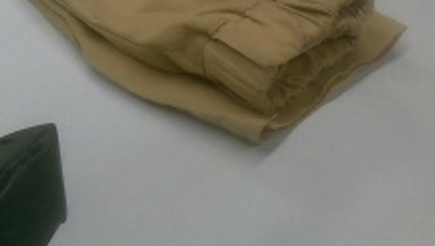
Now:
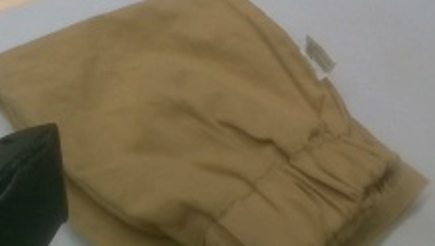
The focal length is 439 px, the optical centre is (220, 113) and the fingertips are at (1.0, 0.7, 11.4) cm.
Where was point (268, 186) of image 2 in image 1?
[256, 13]
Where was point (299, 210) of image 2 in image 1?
[281, 24]
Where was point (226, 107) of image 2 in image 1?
out of view
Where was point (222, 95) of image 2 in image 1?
out of view
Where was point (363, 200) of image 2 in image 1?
[338, 19]
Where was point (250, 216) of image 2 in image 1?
[240, 30]
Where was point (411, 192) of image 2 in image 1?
[390, 34]
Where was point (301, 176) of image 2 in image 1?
[284, 6]
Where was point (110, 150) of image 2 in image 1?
[123, 12]
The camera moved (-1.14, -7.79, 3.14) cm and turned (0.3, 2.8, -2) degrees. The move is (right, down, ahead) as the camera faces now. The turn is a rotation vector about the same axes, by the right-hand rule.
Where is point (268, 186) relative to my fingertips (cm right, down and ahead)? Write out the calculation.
In image 1: (256, 13)
Lens distortion: small
With the camera's turn undone = (256, 13) rotated by (-0.3, -2.8, 2) degrees = (238, 17)
Shift in y = 17 - 186 = -169 px
Pixels from centre = 17 - 113 = -96 px
Depth = (focal length × move down - pixels from centre × move ahead) / shift = (439 × (-7.79) - (-96) × 3.14) / (-169) = (-3419.81 - (-301.44)) / (-169) = -3118.37 / (-169) = 18.5 cm
Right of the camera = (x - centre x) × depth / focal length = (268 - 220) × 18.5 / 439 = 2.0 cm
Down from the camera = (y - centre y) × depth / focal length = (186 - 113) × 18.5 / 439 = 3.1 cm
Offset = (right, down, depth) - fingertips = (2.0, 3.1, 18.5) - (1.0, 0.7, 11.4) = (1.0, 2.4, 7.1) cm
Between the fingers? no
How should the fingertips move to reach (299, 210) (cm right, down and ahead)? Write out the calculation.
In image 1: (281, 24)
Lens distortion: small
With the camera's turn undone = (281, 24) rotated by (-0.3, -2.8, 2) degrees = (262, 29)
Shift in y = 29 - 210 = -181 px
Pixels from centre = 29 - 113 = -84 px
Depth = (focal length × move down - pixels from centre × move ahead) / shift = (439 × (-7.79) - (-84) × 3.14) / (-181) = (-3419.81 - (-263.76)) / (-181) = -3156.05 / (-181) = 17.4 cm
Right of the camera = (x - centre x) × depth / focal length = (299 - 220) × 17.4 / 439 = 3.1 cm
Down from the camera = (y - centre y) × depth / focal length = (210 - 113) × 17.4 / 439 = 3.8 cm
Offset = (right, down, depth) - fingertips = (3.1, 3.8, 17.4) - (1.0, 0.7, 11.4) = (2.1, 3.1, 6.0) cm
Between the fingers? no
